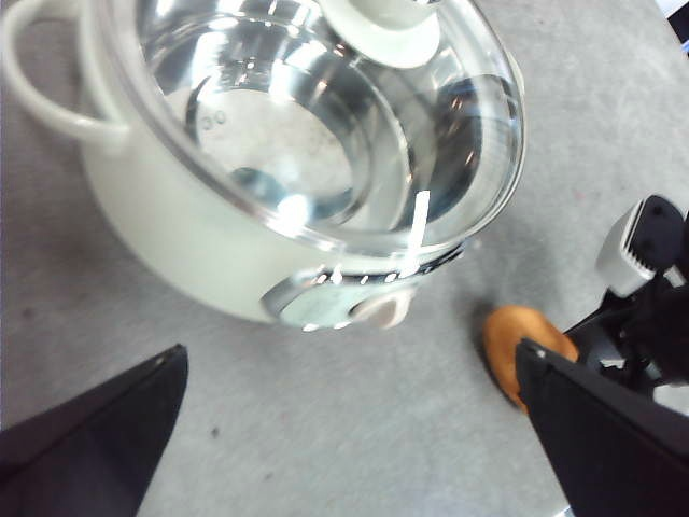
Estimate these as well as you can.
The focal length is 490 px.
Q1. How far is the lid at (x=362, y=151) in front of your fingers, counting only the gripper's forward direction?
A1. In the pointing direction, the distance still to close between the jaws and the lid at (x=362, y=151) is 27.3 cm.

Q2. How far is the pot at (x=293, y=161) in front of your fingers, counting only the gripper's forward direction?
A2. In the pointing direction, the distance still to close between the jaws and the pot at (x=293, y=161) is 25.6 cm.

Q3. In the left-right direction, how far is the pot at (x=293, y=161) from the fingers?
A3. The sideways correction needed to align the end effector with the pot at (x=293, y=161) is 4.5 cm left.

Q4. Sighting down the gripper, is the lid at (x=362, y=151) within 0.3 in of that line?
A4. no

